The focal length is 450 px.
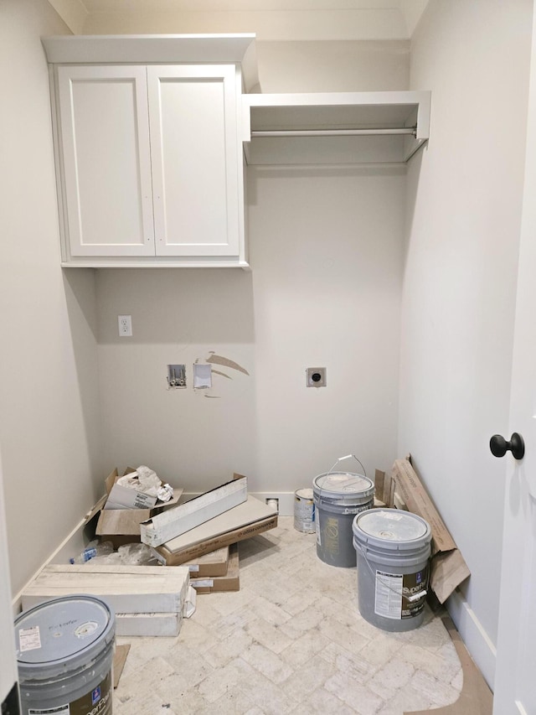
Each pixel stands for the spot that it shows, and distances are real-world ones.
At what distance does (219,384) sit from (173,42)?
1.78m

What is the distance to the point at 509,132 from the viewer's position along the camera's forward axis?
1424 millimetres

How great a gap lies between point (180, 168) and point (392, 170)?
1.25 meters

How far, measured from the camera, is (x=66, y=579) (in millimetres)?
1975

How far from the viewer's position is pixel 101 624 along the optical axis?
1378 millimetres

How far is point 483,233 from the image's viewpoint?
63.6 inches

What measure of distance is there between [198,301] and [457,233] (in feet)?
5.00

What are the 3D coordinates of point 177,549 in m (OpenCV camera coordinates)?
(-0.43, 0.91, 2.16)

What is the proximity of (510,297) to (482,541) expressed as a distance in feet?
2.89

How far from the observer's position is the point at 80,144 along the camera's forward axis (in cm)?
222

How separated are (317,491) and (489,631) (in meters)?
0.96

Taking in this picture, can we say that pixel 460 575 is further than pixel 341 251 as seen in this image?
No

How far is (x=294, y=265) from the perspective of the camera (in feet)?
9.04

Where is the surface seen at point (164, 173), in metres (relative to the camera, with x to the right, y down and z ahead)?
(-0.51, -0.91, 2.25)

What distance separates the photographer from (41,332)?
81.5 inches

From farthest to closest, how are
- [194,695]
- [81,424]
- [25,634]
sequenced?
[81,424] → [194,695] → [25,634]

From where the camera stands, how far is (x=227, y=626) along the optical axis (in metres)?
1.94

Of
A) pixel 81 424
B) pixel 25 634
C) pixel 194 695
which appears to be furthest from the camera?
pixel 81 424

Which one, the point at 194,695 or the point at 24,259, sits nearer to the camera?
the point at 194,695

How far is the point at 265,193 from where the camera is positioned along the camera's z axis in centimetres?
270

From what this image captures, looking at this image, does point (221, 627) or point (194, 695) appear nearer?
point (194, 695)

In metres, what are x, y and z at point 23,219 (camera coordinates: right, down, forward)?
(-1.05, -0.59, 1.94)

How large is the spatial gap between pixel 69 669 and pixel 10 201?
5.50ft
